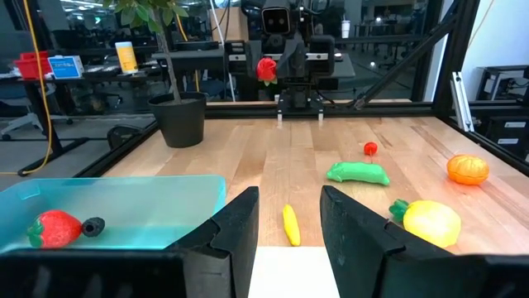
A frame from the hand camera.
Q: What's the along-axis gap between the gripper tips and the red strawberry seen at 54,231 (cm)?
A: 14.6 cm along the approach axis.
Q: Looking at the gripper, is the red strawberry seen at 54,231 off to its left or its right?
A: Hmm, left.
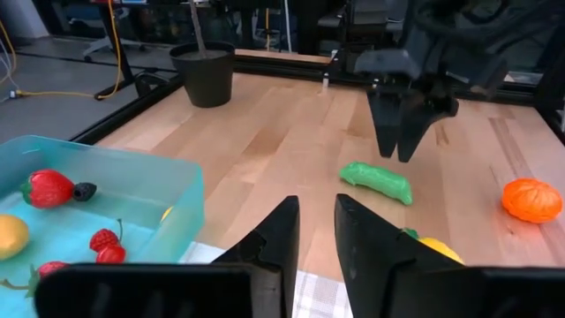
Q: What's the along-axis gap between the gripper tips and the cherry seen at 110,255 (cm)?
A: 11.8 cm along the approach axis.
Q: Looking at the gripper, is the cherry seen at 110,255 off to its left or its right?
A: Hmm, left.
